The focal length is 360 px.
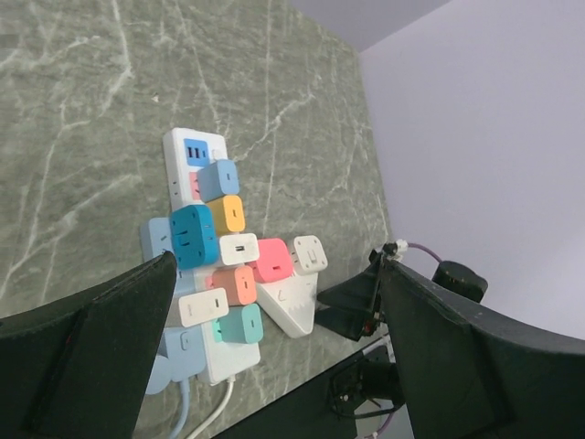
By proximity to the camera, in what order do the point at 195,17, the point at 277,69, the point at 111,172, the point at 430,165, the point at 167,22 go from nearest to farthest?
the point at 111,172 < the point at 167,22 < the point at 195,17 < the point at 277,69 < the point at 430,165

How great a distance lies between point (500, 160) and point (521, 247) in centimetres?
18.7

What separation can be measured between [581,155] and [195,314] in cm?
75.2

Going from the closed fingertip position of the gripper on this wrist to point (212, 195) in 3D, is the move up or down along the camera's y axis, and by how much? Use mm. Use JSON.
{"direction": "up", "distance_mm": 48}

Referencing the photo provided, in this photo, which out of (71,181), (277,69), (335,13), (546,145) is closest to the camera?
(71,181)

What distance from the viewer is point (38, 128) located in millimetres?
340

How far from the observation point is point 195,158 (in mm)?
435

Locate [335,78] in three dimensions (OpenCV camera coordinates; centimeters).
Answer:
(10.0, -32.8, 81.4)

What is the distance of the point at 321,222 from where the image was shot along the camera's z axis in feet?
2.17

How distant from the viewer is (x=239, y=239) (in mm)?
389

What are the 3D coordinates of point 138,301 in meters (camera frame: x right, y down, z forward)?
(-0.049, 0.026, 0.115)

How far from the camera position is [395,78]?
2.946 feet

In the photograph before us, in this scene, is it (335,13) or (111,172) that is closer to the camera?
(111,172)

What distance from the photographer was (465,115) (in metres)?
0.80

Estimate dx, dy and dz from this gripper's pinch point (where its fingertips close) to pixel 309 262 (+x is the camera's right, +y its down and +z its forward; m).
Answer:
(0.033, 0.043, 0.384)

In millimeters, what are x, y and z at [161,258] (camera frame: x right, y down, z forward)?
(-50, 14, 138)

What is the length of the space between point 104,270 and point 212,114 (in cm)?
26.4

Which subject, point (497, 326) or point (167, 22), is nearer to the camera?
point (497, 326)

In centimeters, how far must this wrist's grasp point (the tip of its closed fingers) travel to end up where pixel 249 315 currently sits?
26.5

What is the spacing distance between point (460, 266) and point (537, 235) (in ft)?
1.08

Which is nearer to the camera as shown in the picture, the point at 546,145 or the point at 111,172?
the point at 111,172

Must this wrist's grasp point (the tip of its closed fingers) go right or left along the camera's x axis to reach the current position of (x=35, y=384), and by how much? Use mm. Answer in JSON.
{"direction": "left", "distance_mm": 44}

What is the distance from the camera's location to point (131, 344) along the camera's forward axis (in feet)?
0.36

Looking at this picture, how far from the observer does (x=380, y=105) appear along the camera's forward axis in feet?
3.03

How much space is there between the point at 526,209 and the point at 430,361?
773 millimetres

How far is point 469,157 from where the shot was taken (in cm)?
79.2

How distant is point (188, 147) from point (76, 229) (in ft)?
0.51
